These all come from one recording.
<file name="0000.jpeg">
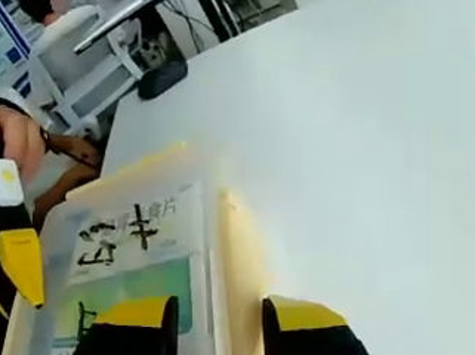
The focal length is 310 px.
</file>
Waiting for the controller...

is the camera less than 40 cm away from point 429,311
yes

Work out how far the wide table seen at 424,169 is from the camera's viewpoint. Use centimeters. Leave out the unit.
22.1

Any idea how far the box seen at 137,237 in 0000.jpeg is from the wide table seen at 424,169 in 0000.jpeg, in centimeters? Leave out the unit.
21.7

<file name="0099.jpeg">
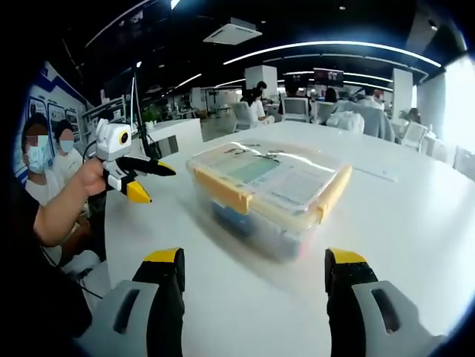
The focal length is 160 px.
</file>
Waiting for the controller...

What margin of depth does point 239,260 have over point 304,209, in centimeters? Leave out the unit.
5.3

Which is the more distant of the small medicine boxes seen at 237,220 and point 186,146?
point 186,146

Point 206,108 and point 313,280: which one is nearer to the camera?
point 313,280

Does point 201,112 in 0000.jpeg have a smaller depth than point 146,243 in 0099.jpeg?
no

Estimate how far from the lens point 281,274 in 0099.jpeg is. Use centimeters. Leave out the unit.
16.1

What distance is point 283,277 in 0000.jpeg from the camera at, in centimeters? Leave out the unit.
21.6

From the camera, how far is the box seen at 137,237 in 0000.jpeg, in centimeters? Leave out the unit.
16.8

